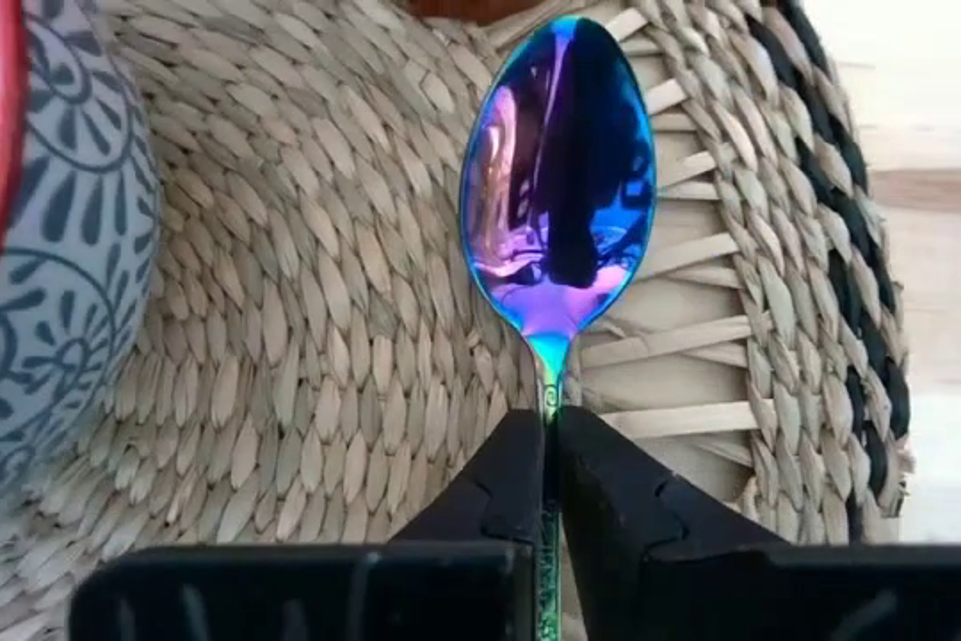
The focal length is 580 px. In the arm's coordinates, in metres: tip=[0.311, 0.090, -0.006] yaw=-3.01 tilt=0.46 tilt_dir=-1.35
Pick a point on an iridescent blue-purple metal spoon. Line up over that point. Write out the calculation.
Iridescent blue-purple metal spoon: pixel (557, 173)
Spot straight below the gripper: (554, 420)
Gap right in the image ≈ 0.000 m
Gap up in the image ≈ 0.044 m
Image right, in the arm's axes = (cos(yaw), sin(yaw)) = (cos(-3.01), sin(-3.01)) = (-0.991, -0.131)
Image up, in the arm's axes = (-sin(yaw), cos(yaw)) = (0.131, -0.991)
Move = gap right × image right + gap up × image up = 0.000 × (-0.991, -0.131) + 0.044 × (0.131, -0.991) = (0.006, -0.044) m
New position = tip + move = (0.311, 0.090) + (0.006, -0.044) = (0.317, 0.046) m
Distance to move = √(0.006² + (-0.044)²) = 0.044 m
Already lined up (within 0.02 m)? 0.044 ≥ 0.02, so no
